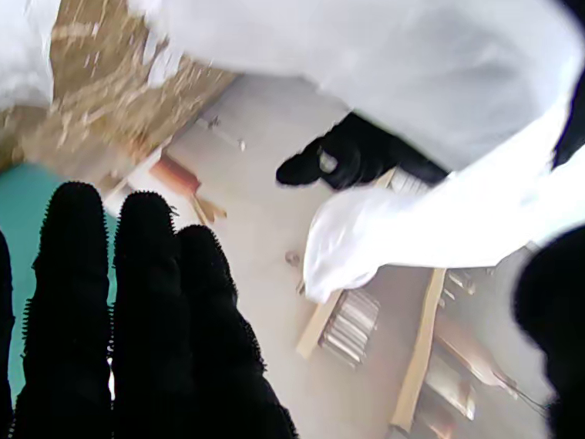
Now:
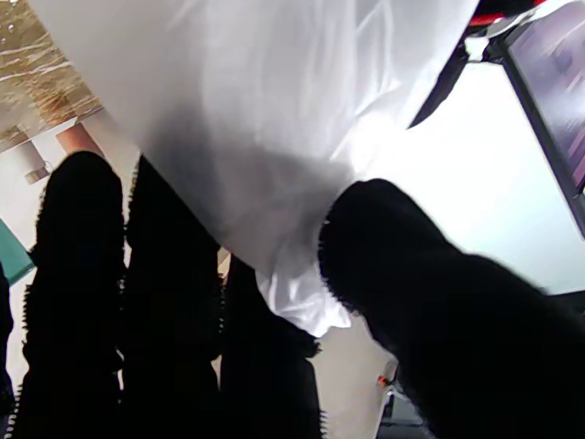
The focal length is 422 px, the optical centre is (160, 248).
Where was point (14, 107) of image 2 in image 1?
[110, 144]
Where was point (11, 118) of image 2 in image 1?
[110, 156]
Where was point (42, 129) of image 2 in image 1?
[136, 164]
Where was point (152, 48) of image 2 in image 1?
out of view
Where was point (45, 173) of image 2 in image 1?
hidden
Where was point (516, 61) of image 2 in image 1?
out of view
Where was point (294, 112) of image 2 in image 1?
out of view
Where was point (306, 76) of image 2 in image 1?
out of view
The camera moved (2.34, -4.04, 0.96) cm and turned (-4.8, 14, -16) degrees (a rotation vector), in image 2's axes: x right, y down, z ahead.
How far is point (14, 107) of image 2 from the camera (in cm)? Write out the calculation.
Match in image 1: (110, 144)
Lens distortion: small
Without the rotation = (110, 144) rotated by (4.8, -14, 16) degrees = (38, 74)
Disparity in y = 74 - 107 = -33 px
Pixels from centre = 74 - 248 = -174 px
Depth = (focal length * move down - pixels from centre * move ahead) / disparity = (422 * (-4.04) - (-174) * 0.96) / (-33) = (-1704.88 - (-167.04)) / (-33) = -1537.84 / (-33) = 46.6 cm
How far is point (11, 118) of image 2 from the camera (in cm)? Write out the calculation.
Match in image 1: (110, 156)
Lens distortion: small
Without the rotation = (110, 156) rotated by (4.8, -14, 16) degrees = (34, 86)
Disparity in y = 86 - 118 = -32 px
Pixels from centre = 86 - 248 = -162 px
Depth = (focal length * move down - pixels from centre * move ahead) / disparity = (422 * (-4.04) - (-162) * 0.96) / (-32) = (-1704.88 - (-155.52)) / (-32) = -1549.36 / (-32) = 48.4 cm
